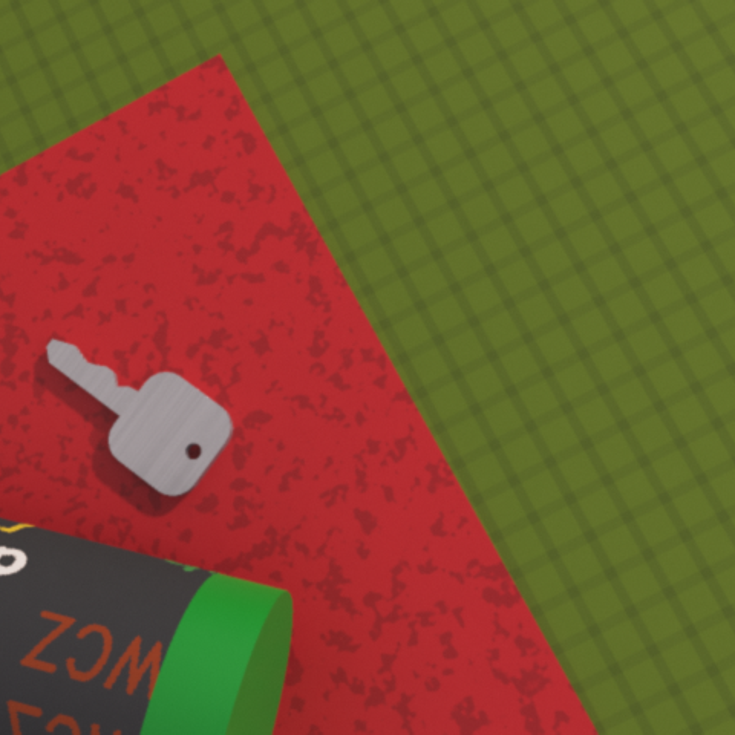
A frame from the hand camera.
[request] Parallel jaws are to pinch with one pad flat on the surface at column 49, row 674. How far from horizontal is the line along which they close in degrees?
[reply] 77
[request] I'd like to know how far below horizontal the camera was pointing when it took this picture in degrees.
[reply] 78
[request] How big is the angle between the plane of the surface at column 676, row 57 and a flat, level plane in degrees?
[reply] 0
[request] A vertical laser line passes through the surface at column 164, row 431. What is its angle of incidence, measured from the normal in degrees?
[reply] 0
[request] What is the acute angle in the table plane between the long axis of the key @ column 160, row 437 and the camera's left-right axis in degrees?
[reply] 36
